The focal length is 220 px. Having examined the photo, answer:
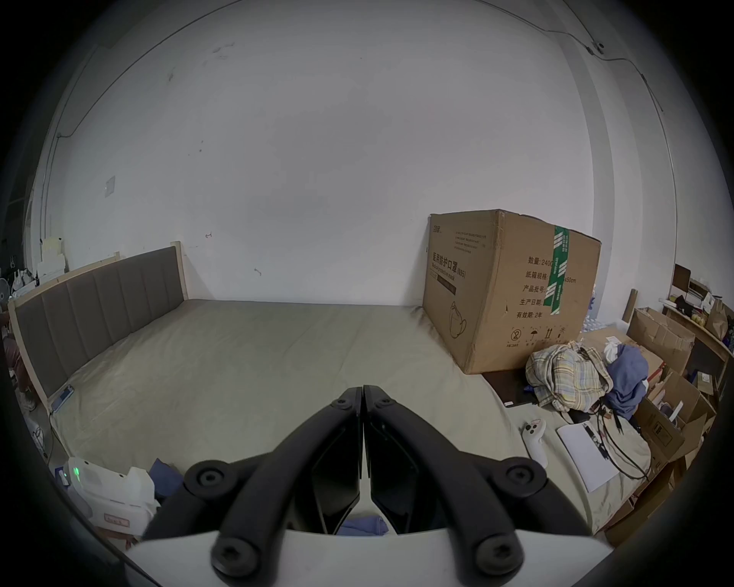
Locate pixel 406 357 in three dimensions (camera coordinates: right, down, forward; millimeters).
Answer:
(132, 212, 701)

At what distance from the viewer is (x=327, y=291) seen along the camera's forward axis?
116.4 cm

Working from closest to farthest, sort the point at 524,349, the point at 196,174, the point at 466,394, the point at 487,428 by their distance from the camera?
the point at 487,428 → the point at 466,394 → the point at 524,349 → the point at 196,174

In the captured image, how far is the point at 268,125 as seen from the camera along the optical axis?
86.3 centimetres

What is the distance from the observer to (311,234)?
1068 mm

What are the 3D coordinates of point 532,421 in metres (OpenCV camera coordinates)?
(0.398, 0.307, 0.363)

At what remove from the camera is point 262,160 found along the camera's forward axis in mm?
928

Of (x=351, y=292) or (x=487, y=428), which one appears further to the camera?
(x=351, y=292)

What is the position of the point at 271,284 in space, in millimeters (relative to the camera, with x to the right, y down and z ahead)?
(-534, -56, 1143)

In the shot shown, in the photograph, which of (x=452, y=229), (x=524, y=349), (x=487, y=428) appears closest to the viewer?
(x=487, y=428)

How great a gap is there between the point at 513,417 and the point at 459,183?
1.072m

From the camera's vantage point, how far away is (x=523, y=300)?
532mm

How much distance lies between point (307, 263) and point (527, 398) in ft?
3.656

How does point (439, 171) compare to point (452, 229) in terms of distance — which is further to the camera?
point (439, 171)

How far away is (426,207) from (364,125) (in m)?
0.540

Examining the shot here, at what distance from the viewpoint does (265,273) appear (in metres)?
1.123

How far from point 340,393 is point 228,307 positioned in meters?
0.863

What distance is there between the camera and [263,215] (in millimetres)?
1025

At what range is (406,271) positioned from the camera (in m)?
1.141

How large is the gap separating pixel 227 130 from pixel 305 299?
3.711 ft

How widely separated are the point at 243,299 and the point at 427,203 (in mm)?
1171

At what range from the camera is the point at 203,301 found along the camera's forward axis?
109.4 centimetres

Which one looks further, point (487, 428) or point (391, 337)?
point (391, 337)
